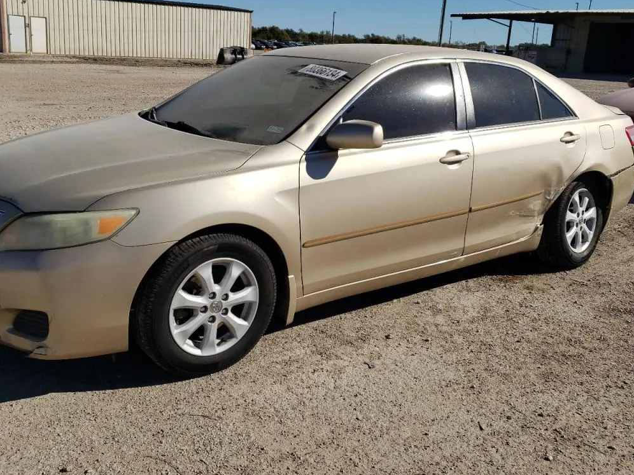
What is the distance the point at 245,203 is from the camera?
3258mm

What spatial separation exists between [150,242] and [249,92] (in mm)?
1595

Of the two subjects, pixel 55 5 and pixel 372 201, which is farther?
pixel 55 5

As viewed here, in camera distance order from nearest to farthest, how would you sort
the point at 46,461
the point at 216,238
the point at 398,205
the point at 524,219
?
the point at 46,461 < the point at 216,238 < the point at 398,205 < the point at 524,219

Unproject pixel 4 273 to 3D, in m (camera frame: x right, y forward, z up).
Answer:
(-1.34, 2.90, -0.15)

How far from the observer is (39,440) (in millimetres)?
2830

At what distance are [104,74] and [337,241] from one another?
25613mm

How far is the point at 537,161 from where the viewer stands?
461 centimetres

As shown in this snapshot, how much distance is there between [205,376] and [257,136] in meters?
1.29

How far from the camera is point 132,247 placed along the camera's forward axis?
117 inches

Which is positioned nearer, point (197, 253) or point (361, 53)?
point (197, 253)

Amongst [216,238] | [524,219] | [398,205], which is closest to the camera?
[216,238]

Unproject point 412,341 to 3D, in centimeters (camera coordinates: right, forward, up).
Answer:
(54, 392, -59)

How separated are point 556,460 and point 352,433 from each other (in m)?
0.85

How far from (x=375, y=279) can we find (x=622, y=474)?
161 cm

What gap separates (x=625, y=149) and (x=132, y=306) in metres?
4.03

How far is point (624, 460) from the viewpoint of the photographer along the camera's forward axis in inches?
116

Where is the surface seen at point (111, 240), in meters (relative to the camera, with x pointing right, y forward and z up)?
(-0.90, 2.95, -0.01)

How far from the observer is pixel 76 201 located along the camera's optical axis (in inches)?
117

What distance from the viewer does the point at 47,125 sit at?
34.0ft

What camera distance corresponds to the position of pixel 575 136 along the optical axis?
4.89 meters

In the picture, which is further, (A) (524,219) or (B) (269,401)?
(A) (524,219)

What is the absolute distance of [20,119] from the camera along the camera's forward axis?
1108cm
